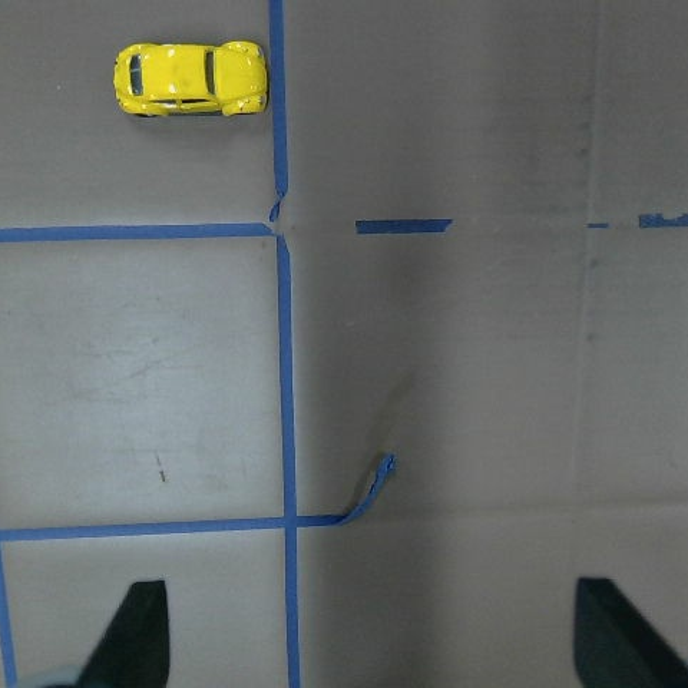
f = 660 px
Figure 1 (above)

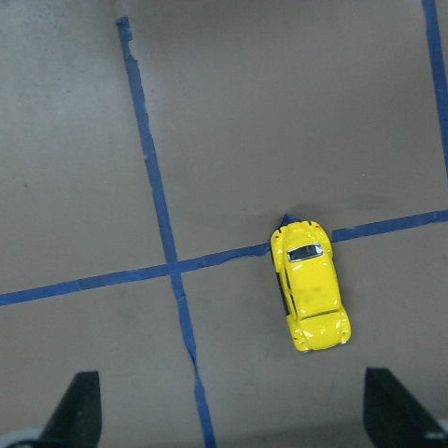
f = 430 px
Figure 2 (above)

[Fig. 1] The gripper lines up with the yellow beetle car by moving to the left.
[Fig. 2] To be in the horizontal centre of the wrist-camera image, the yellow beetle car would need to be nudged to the left.
